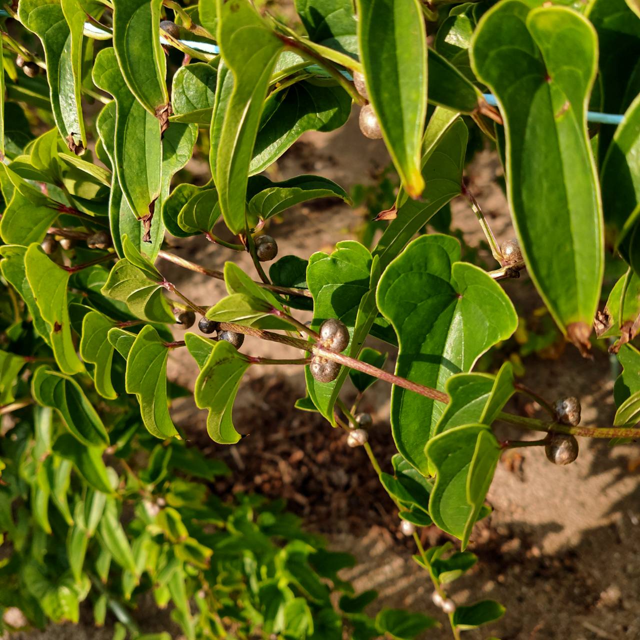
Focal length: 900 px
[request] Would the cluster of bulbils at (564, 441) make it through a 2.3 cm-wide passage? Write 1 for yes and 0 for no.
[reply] 1
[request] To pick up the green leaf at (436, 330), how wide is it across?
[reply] 4.2 cm
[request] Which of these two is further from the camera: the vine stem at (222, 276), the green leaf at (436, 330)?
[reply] the vine stem
